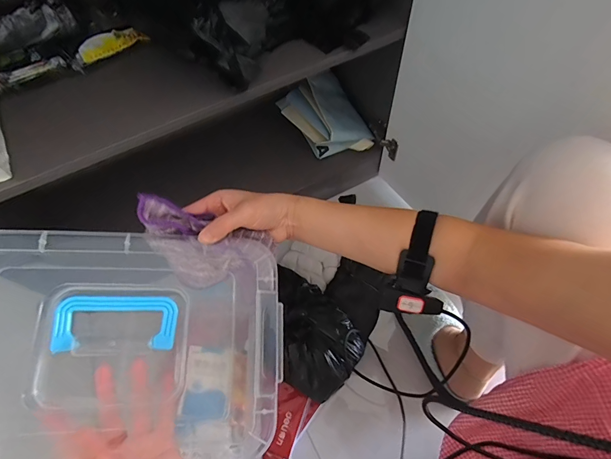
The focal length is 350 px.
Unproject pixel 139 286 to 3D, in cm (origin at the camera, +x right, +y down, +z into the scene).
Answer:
(-17.5, 6.0, 37.0)

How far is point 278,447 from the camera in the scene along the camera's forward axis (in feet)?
2.08

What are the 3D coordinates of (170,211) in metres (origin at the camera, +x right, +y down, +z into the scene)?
(-0.143, -0.019, 0.373)

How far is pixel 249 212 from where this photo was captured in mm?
387

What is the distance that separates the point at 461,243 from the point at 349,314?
444 mm

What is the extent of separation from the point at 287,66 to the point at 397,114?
0.824 ft

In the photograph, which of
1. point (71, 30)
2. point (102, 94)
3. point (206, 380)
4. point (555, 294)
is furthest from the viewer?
point (206, 380)

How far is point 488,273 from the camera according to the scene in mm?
323

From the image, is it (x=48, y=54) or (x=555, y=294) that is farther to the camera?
(x=48, y=54)

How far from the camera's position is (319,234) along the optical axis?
0.42 m

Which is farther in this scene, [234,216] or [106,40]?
[106,40]

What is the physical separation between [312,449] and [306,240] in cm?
44.3

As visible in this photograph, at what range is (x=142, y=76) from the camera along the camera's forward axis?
0.58m

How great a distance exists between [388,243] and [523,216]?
134 millimetres

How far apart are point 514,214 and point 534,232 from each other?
0.084ft

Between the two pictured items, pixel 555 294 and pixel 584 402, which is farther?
pixel 584 402

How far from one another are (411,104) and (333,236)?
38.3cm

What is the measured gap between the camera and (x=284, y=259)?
0.76 meters

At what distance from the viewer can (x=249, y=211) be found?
0.39 m

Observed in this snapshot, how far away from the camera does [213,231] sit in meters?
0.38

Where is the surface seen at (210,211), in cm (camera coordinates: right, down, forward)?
(-11.1, -2.1, 41.2)

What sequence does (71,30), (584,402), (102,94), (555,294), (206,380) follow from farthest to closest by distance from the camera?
(206,380)
(102,94)
(71,30)
(584,402)
(555,294)

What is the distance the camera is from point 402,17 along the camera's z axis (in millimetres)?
546
